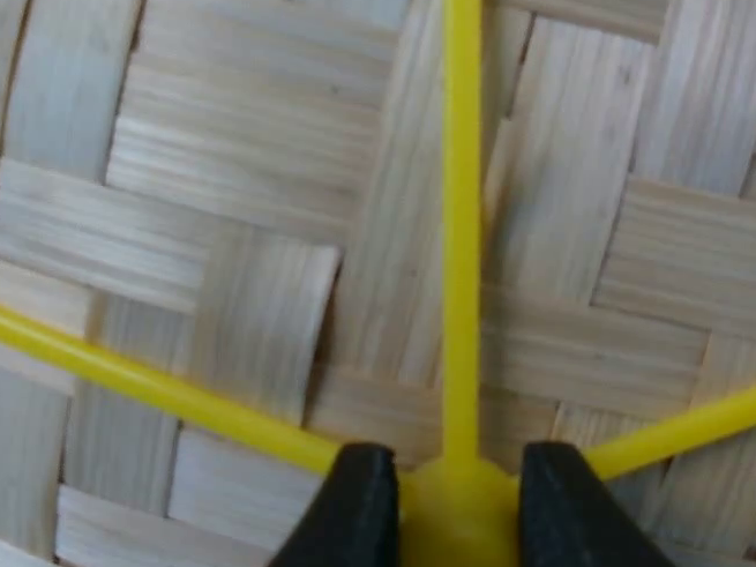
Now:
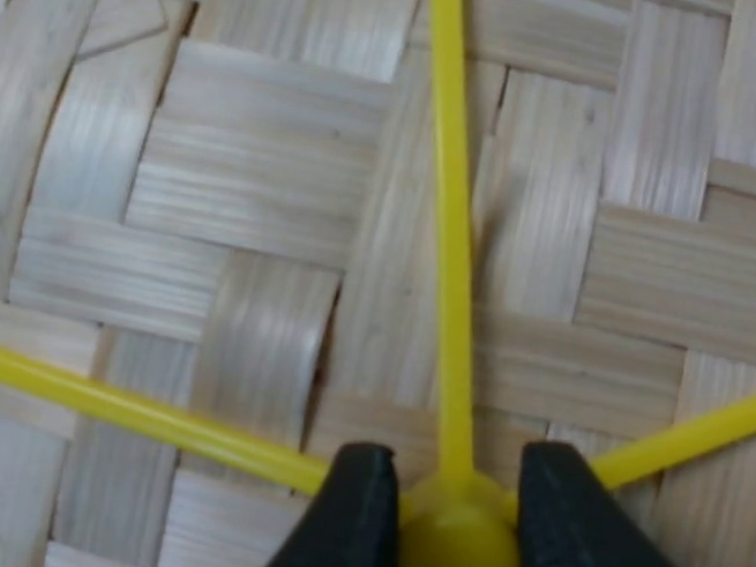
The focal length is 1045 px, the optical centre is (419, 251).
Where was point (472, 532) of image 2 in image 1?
moved
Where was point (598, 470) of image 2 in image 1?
moved
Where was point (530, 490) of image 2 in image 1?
on the gripper
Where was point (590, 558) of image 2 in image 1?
on the gripper
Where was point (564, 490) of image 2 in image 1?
on the gripper
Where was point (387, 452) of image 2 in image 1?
on the gripper
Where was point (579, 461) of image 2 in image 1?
on the gripper
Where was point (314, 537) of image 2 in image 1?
on the gripper
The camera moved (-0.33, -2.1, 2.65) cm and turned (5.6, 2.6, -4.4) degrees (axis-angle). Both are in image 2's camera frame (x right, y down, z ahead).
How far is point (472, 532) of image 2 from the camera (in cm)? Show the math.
Same point in image 1: it moved, so can't triangulate
Estimated depth ≈ 11.1 cm
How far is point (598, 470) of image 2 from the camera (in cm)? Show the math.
Same point in image 1: it moved, so can't triangulate
Estimated depth ≈ 12.2 cm
